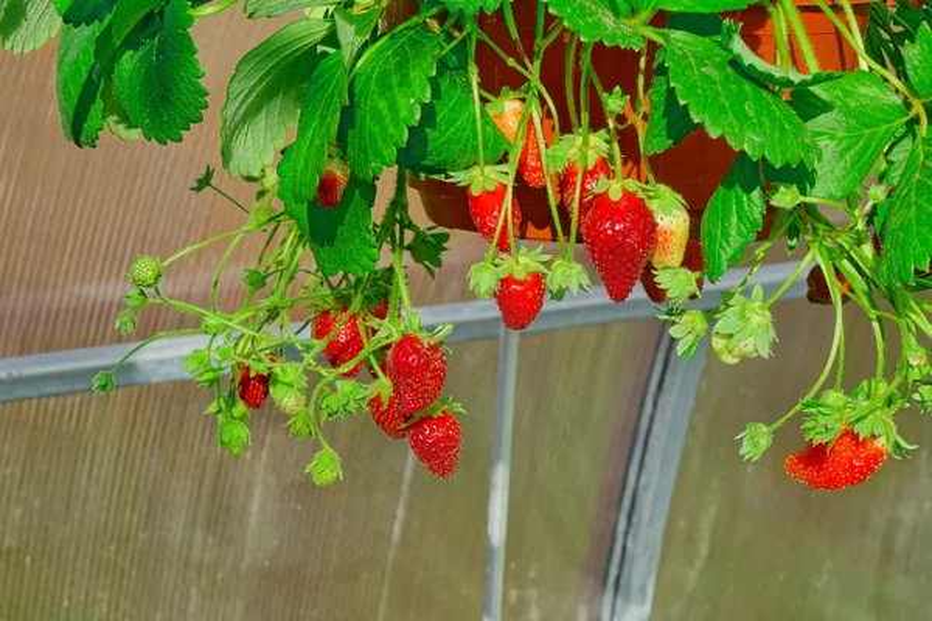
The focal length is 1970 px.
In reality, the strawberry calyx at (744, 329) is 2.3 cm wide.
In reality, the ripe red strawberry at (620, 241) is 2.6 cm wide.
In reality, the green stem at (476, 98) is 0.2 cm wide.
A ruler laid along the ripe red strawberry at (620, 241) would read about 4.0 cm.
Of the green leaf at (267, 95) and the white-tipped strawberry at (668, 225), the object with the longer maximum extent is the green leaf.
